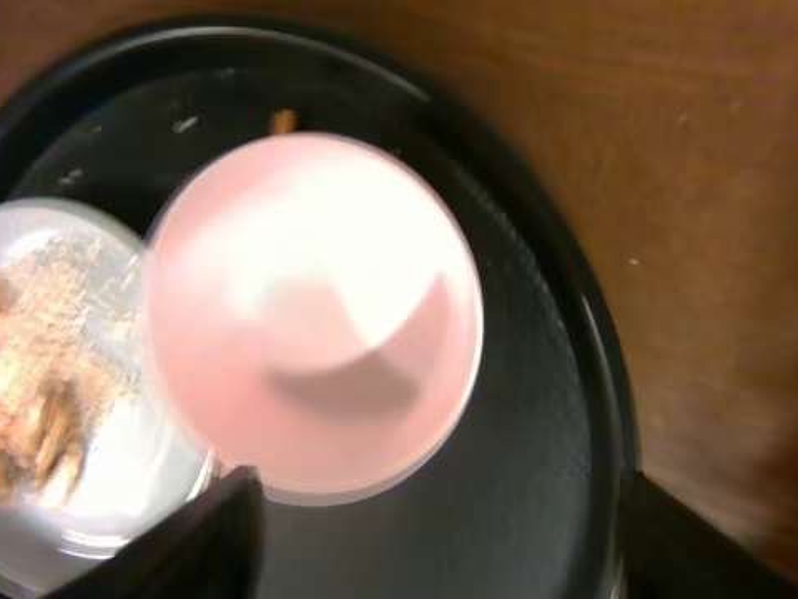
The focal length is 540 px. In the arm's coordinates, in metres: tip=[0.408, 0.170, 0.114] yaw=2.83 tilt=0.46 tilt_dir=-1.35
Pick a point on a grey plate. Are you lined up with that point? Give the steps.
Grey plate: pixel (25, 543)
Going straight down, the gripper lands at: (507, 376)
Offset right in the picture ≈ -0.251 m
Offset up in the picture ≈ -0.102 m
Picture right, in the arm's axes = (cos(yaw), sin(yaw)) = (cos(2.83), sin(2.83)) = (-0.952, 0.307)
Picture up, in the arm's axes = (-sin(yaw), cos(yaw)) = (-0.307, -0.952)
Move = offset right * picture right + offset up * picture up = -0.251 * (-0.952, 0.307) + (-0.102) * (-0.307, -0.952) = (0.270, 0.020) m
Goal = tip + move = (0.408, 0.170) + (0.270, 0.020) = (0.678, 0.190) m
Length of the move = sqrt(0.270^2 + 0.020^2) = 0.271 m
Lined up (within 0.02 m)? 0.271 >= 0.02, so no
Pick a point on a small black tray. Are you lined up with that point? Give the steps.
Small black tray: pixel (494, 526)
Going straight down, the gripper lands at: (507, 376)
Offset right in the picture ≈ -0.004 m
Offset up in the picture ≈ -0.062 m
Picture right, in the arm's axes = (cos(yaw), sin(yaw)) = (cos(2.83), sin(2.83)) = (-0.952, 0.307)
Picture up, in the arm's axes = (-sin(yaw), cos(yaw)) = (-0.307, -0.952)
Move = offset right * picture right + offset up * picture up = -0.004 * (-0.952, 0.307) + (-0.062) * (-0.307, -0.952) = (0.023, 0.058) m
Goal = tip + move = (0.408, 0.170) + (0.023, 0.058) = (0.431, 0.228) m
Length of the move = sqrt(0.023^2 + 0.058^2) = 0.062 m
Lined up (within 0.02 m)? 0.062 >= 0.02, so no
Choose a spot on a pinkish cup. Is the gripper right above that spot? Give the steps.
Pinkish cup: pixel (313, 292)
Going straight down, the gripper lands at: (507, 376)
Offset right in the picture ≈ -0.081 m
Offset up in the picture ≈ 0.033 m
Picture right, in the arm's axes = (cos(yaw), sin(yaw)) = (cos(2.83), sin(2.83)) = (-0.952, 0.307)
Picture up, in the arm's axes = (-sin(yaw), cos(yaw)) = (-0.307, -0.952)
Move = offset right * picture right + offset up * picture up = -0.081 * (-0.952, 0.307) + 0.033 * (-0.307, -0.952) = (0.067, -0.056) m
Goal = tip + move = (0.408, 0.170) + (0.067, -0.056) = (0.475, 0.114) m
Length of the move = sqrt(0.067^2 + (-0.056)^2) = 0.087 m
Lined up (within 0.02 m)? 0.087 >= 0.02, so no
